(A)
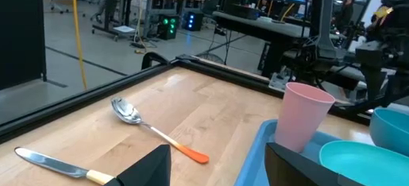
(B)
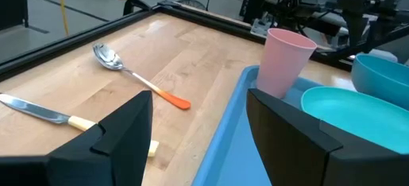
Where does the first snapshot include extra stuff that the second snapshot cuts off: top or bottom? top
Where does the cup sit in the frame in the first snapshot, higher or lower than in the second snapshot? lower
